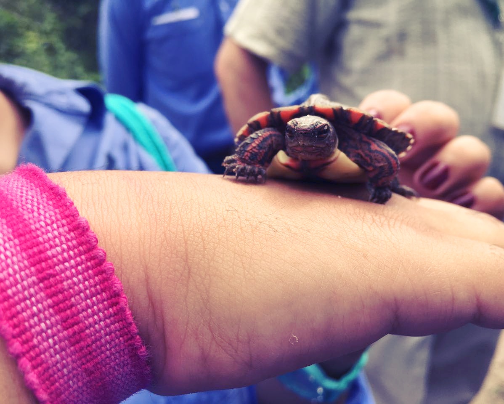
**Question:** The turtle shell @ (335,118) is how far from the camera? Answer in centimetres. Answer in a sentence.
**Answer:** Along the camera's viewing axis, the turtle shell @ (335,118) is 12.3 centimeters out.

